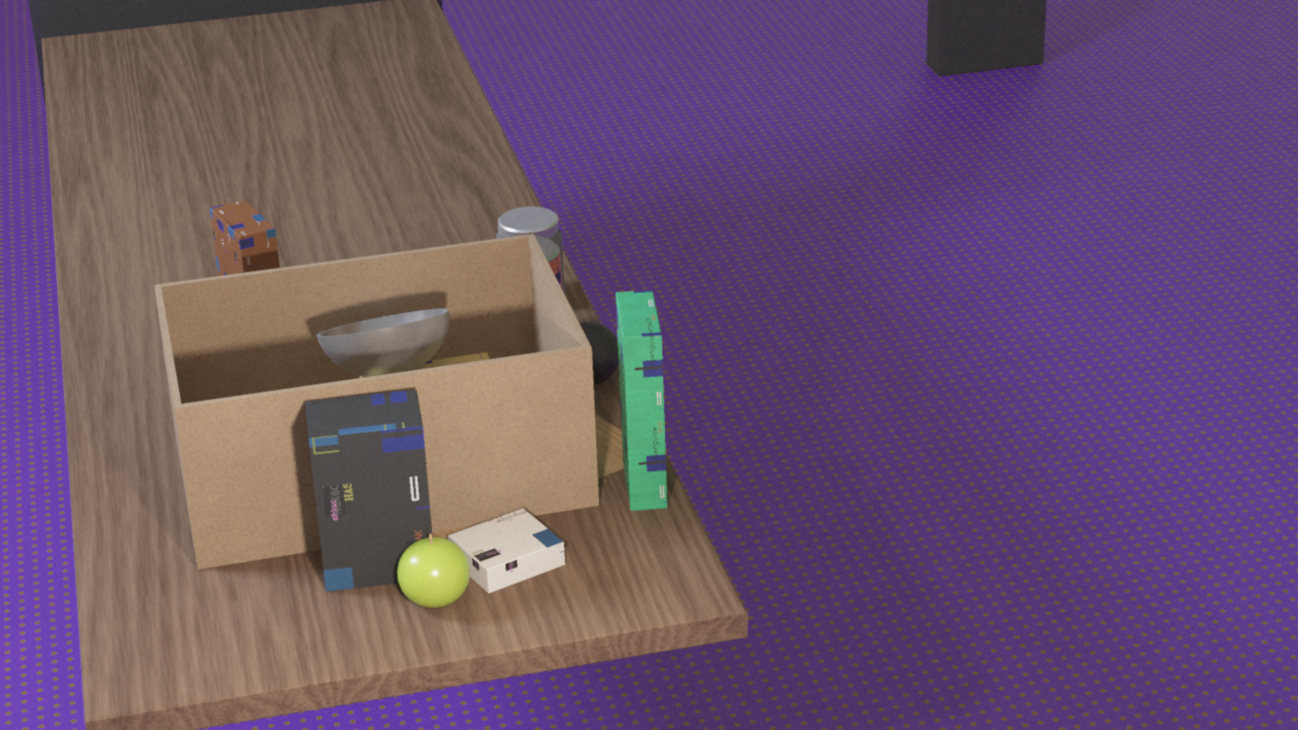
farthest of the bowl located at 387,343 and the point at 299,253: The point at 299,253
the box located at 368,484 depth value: 2.1 m
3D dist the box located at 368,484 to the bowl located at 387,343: 0.2 m
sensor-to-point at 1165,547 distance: 3.5 m
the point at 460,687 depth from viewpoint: 3.3 m
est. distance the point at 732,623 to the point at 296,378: 0.6 m
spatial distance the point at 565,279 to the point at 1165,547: 1.2 m
